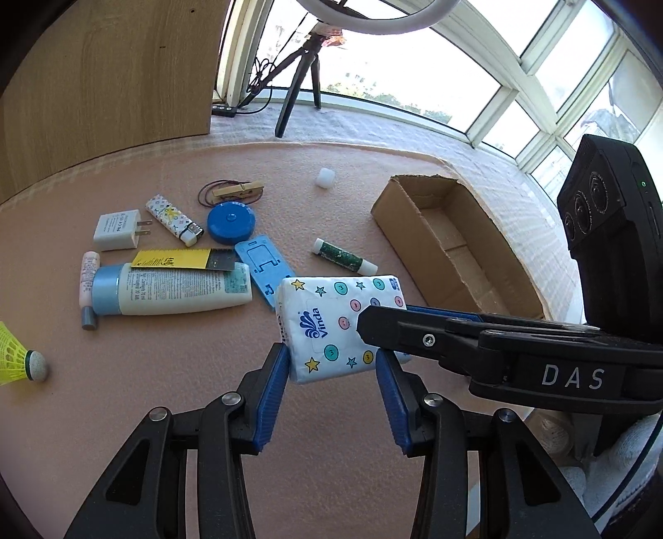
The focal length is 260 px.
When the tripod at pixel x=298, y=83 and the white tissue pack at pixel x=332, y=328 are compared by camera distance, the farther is the tripod.
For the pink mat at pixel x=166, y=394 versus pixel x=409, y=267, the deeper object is pixel x=409, y=267.
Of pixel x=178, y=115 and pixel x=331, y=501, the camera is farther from pixel x=178, y=115.
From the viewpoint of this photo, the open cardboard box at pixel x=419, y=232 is 261 millimeters away.
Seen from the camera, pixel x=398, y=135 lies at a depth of 539 millimeters.
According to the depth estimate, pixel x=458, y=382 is 244 millimeters from the camera.
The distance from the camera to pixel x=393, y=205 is 284 millimeters.
